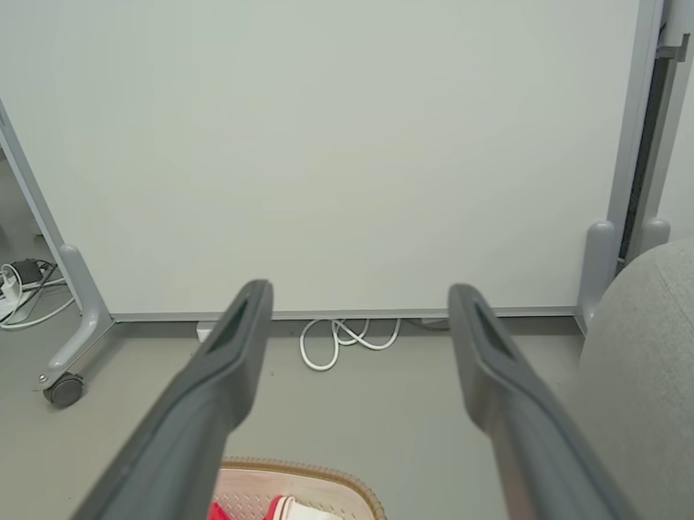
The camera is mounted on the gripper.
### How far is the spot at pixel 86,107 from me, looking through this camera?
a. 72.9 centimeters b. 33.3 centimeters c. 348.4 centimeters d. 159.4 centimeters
a

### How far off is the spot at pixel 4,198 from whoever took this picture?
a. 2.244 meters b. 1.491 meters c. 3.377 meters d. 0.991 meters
a

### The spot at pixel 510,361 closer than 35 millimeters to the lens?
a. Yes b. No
b

